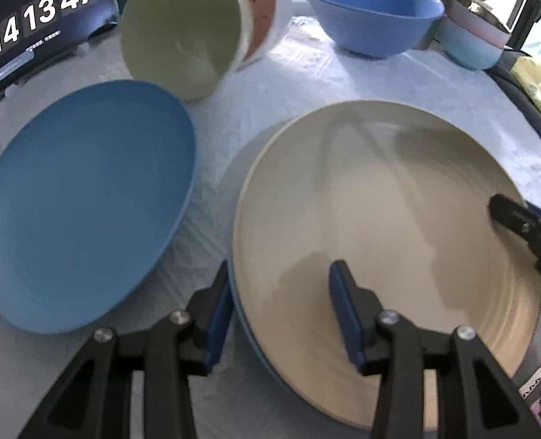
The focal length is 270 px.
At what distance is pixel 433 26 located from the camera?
0.801 feet

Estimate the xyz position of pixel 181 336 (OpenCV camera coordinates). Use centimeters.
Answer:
(-2.8, 3.7, 7.4)

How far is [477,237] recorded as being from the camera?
137 mm

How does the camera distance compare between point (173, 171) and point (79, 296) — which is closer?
point (79, 296)

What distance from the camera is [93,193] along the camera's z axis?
0.148 m

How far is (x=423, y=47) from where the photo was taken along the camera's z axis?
282mm

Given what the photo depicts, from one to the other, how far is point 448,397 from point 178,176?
164mm

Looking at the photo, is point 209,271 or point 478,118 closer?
point 209,271

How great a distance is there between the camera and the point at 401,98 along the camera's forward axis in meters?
0.218

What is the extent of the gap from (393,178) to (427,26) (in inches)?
7.28

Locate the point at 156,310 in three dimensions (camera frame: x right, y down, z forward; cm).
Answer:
(-6.0, 4.8, 12.3)

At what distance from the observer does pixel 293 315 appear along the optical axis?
115 millimetres

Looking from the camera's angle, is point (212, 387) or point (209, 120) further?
point (209, 120)

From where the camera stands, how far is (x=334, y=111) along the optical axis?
0.502 ft

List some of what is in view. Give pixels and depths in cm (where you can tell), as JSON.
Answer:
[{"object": "cream plate", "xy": [386, 234], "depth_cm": 14.3}, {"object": "pinkish bowl", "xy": [261, 7], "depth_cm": 15.8}, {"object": "clock tablet", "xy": [41, 15]}, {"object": "green bowl", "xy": [181, 26], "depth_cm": 19.2}]

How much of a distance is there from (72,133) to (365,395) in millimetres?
262

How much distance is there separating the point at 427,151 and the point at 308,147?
9.0 centimetres

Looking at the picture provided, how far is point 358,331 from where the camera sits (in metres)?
0.075
